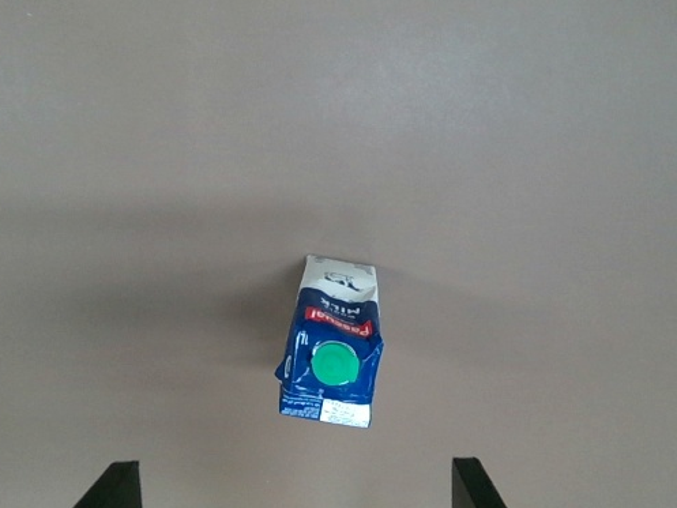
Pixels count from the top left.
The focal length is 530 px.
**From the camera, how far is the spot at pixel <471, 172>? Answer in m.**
0.558 m

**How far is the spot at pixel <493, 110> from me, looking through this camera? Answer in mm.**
544 mm

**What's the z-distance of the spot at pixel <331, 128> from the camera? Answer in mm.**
546 mm

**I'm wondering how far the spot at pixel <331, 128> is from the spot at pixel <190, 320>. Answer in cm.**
26.3 cm

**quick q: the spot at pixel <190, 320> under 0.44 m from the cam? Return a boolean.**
false

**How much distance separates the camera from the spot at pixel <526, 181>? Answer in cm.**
56.1 cm

